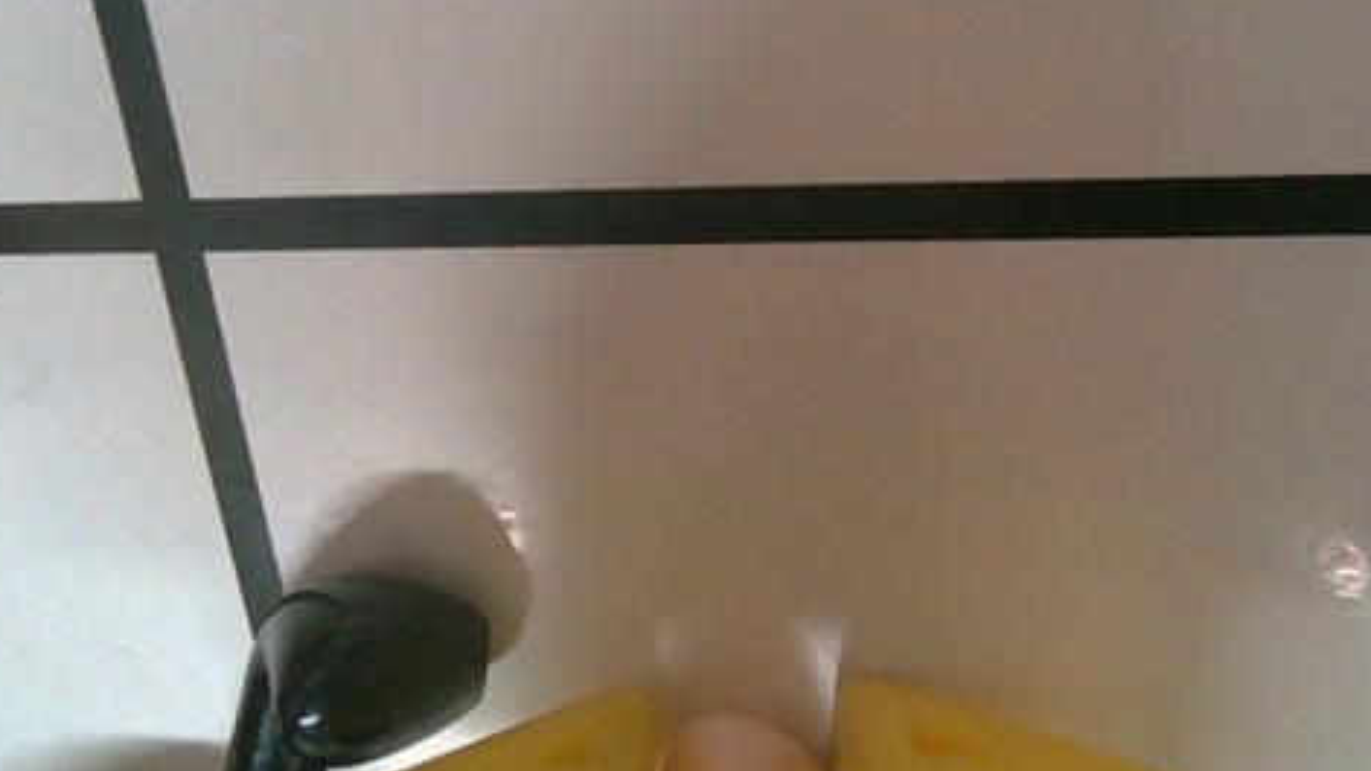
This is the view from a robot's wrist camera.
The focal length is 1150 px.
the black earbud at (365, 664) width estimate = 1.4 cm.
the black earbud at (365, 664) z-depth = 8.6 cm.
